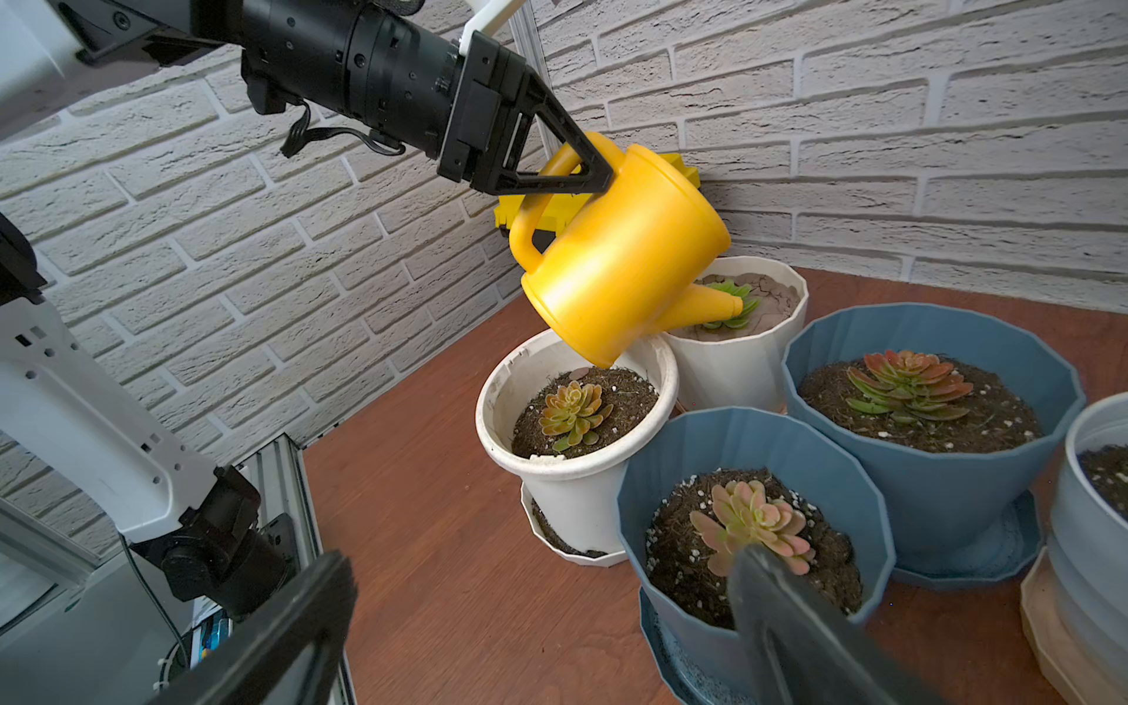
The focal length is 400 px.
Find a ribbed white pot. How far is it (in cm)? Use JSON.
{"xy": [732, 365], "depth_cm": 33.8}
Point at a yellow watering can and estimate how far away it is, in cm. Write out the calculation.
Position in the image: (623, 262)
Opposite edges: (521, 279), (711, 205)
Apparent span = √((711 − 521)² + (279 − 205)²) = 204 px
Physical span ≈ 13.6 cm
Depth = focal length × physical span ÷ apparent span = 400 × 13.6 ÷ 204 = 26.7 cm
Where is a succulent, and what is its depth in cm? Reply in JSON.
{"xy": [574, 412], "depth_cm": 33.9}
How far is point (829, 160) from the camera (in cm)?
50.7
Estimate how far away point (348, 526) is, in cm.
49.8
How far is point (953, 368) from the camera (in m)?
0.249
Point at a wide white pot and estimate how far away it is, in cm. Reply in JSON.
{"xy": [574, 500], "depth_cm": 29.8}
